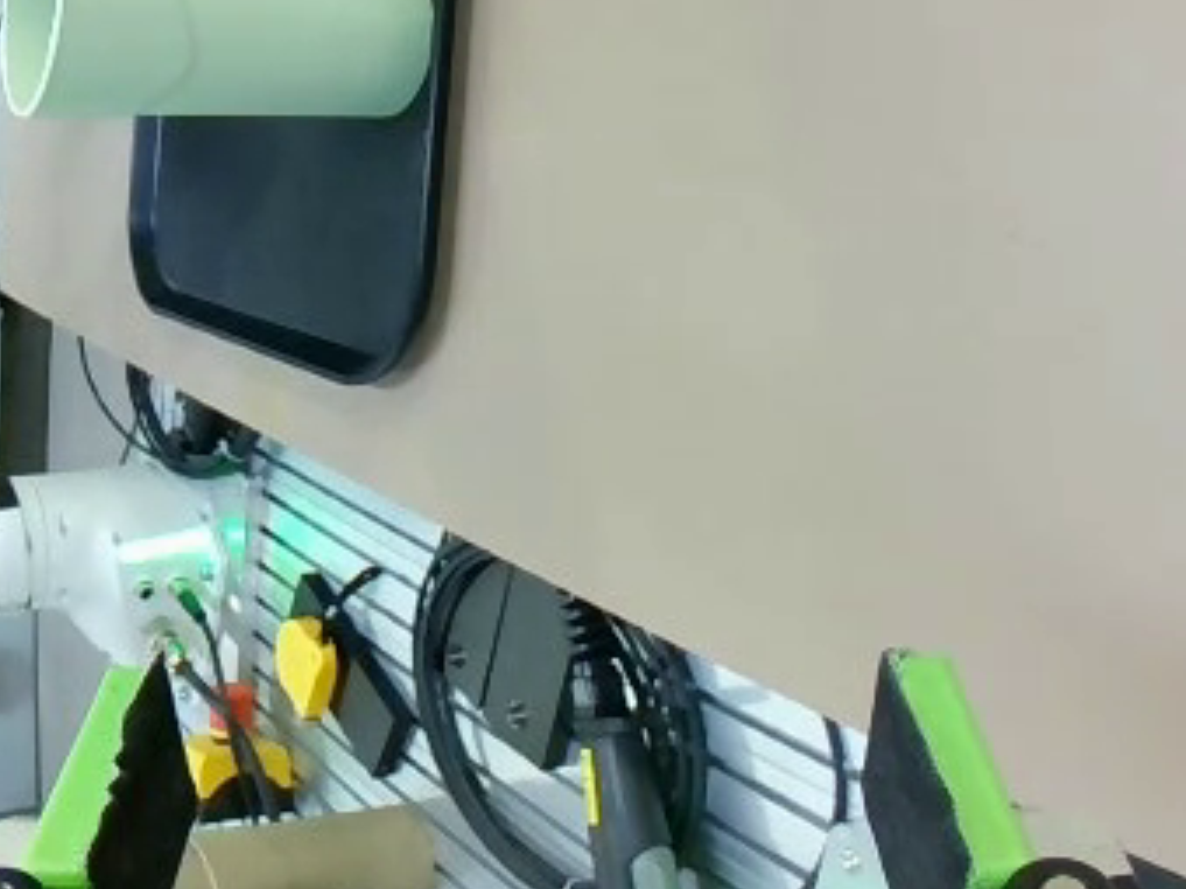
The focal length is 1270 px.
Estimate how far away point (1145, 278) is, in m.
0.269
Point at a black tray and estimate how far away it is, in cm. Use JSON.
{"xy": [285, 236], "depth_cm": 61.3}
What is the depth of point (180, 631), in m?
0.975
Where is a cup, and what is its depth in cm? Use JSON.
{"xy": [145, 8], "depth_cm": 42.1}
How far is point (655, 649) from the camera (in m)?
0.607
